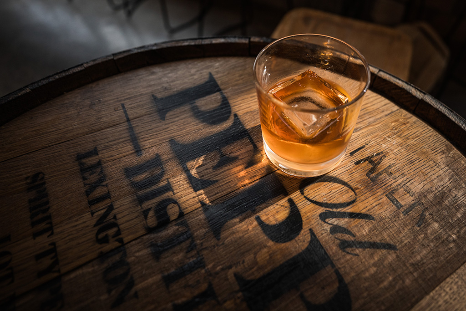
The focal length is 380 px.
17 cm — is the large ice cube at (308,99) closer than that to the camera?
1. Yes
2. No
2
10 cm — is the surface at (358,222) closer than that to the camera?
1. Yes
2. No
2
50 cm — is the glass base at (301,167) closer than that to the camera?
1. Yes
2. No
1
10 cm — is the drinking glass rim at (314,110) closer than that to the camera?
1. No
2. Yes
1
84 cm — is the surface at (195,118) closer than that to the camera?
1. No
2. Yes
2
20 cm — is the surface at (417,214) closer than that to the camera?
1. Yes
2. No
2
